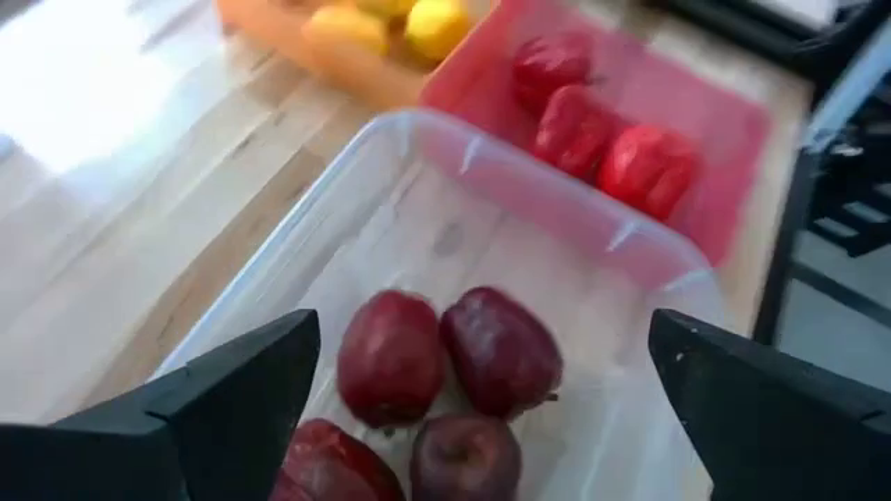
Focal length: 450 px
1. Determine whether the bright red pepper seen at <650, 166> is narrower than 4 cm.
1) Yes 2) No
2
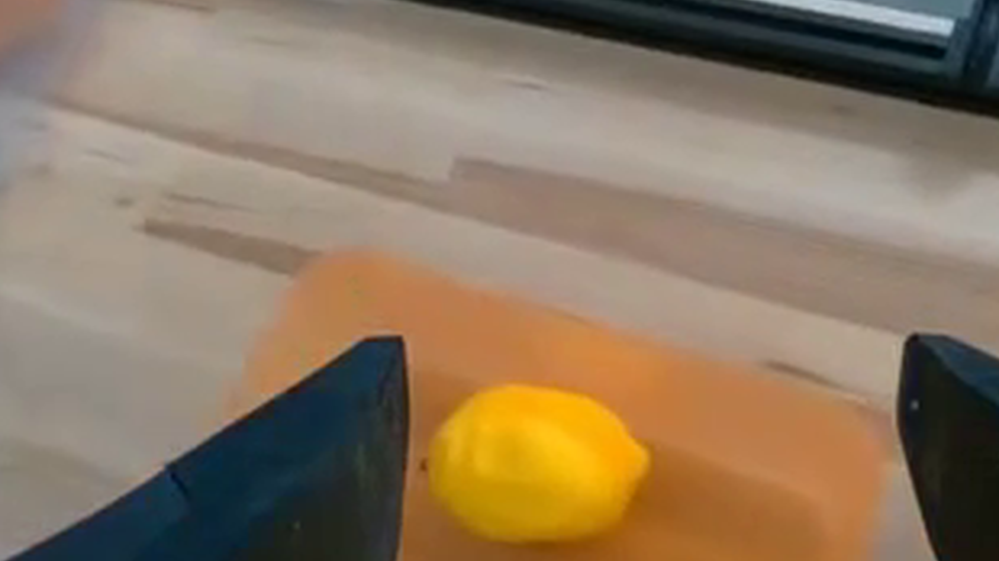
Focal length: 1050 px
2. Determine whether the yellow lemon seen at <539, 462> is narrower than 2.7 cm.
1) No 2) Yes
1
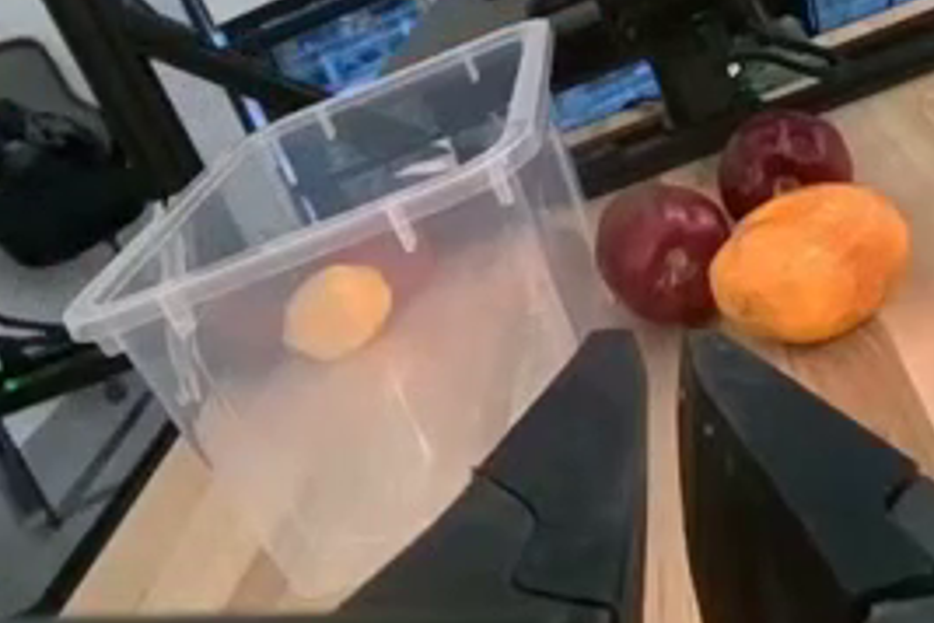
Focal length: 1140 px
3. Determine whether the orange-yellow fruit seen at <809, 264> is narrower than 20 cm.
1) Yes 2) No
1
